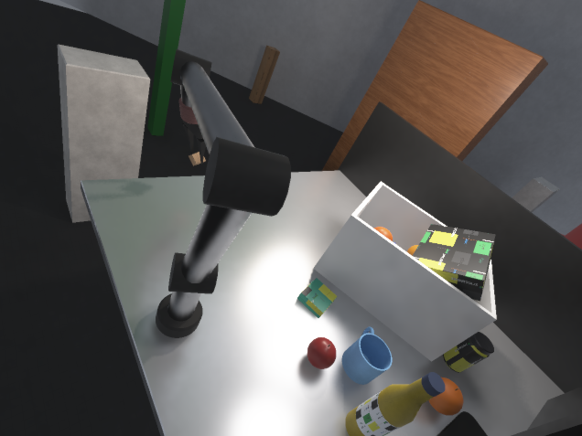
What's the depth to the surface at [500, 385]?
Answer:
84.2cm
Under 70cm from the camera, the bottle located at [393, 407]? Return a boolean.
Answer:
true
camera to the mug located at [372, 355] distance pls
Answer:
71.1cm
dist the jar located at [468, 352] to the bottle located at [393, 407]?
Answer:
39.0cm
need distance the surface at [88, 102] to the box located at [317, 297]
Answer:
107.6cm
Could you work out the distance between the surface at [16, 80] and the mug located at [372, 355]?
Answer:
273.8cm
